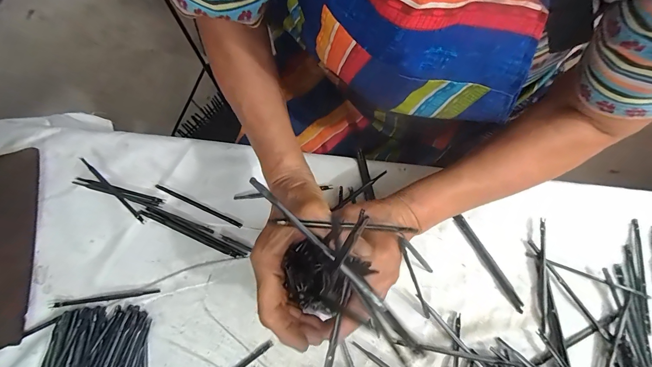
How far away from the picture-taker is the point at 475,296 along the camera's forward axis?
38.5 centimetres

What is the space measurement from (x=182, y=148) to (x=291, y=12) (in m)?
0.247

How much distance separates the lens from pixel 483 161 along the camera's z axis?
1.057 feet

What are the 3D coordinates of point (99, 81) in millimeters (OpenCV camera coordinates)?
(-817, -369, 1142)

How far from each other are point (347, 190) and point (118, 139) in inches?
13.49

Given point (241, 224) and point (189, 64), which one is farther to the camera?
point (189, 64)

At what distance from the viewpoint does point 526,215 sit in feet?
1.352

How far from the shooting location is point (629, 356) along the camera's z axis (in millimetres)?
351

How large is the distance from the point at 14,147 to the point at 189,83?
0.786 meters

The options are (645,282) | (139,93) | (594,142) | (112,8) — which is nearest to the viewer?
(594,142)

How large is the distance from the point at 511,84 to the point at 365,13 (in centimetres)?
12.6

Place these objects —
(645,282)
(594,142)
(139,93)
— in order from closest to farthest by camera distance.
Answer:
(594,142) < (645,282) < (139,93)

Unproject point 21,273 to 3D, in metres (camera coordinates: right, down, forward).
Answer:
(-0.393, 0.116, 0.408)

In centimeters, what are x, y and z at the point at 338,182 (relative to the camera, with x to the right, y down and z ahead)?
(1.6, -0.1, 43.2)

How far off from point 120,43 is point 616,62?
1464mm

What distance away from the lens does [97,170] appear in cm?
44.5

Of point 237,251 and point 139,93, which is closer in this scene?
point 237,251

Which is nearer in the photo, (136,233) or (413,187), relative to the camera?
(413,187)

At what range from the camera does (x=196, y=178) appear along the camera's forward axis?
0.448 metres

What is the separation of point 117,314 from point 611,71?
55.3 cm

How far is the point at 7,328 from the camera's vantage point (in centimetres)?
38.0

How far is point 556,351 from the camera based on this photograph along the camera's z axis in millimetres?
356

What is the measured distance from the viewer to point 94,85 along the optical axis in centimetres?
113.2
